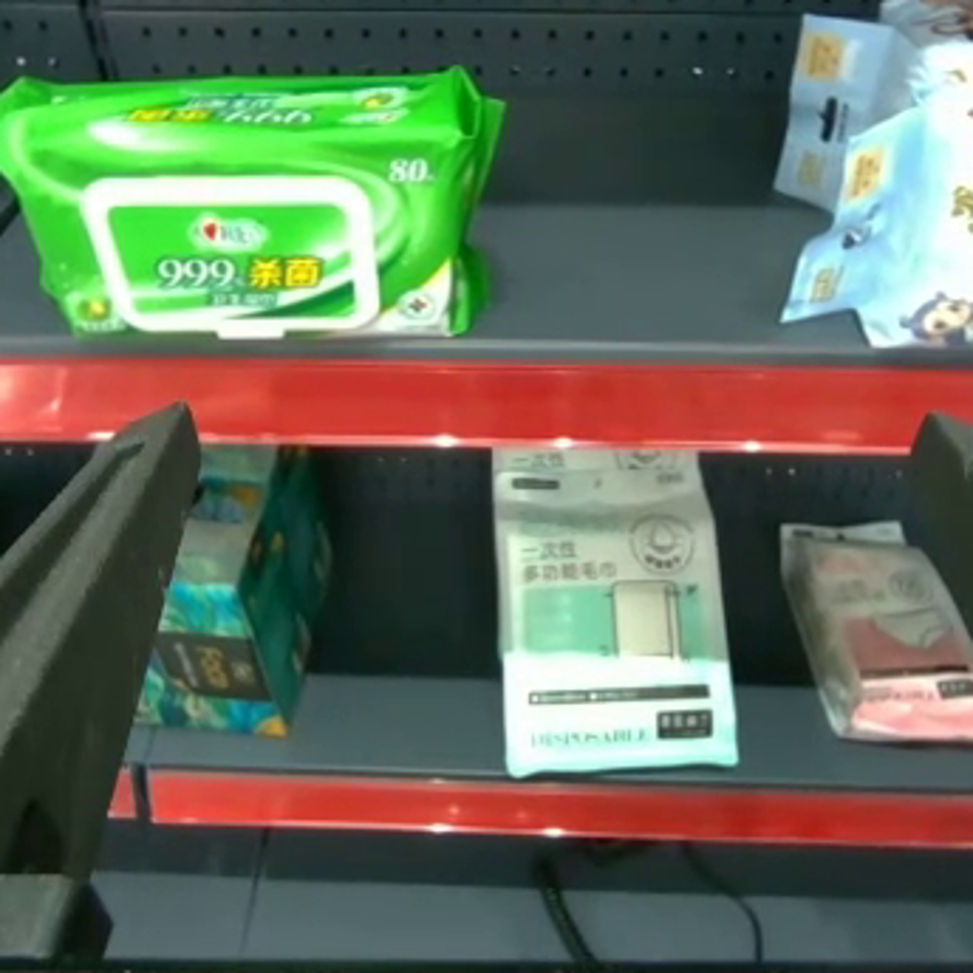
> How long is the green wipes pack near [250, 202]? Report lengths in millimetres.
about 178 millimetres
> how far the green wipes pack near [250, 202] from the white-green pack near [615, 654]
Report lengths in millimetres.
about 448 millimetres
> Estimate how far from the lens the white-green pack near [615, 654] is. Report lengths in millimetres.
about 694 millimetres
> Looking at the green wipes pack near [250, 202], how wide is it? Report lengths in millimetres.
about 105 millimetres
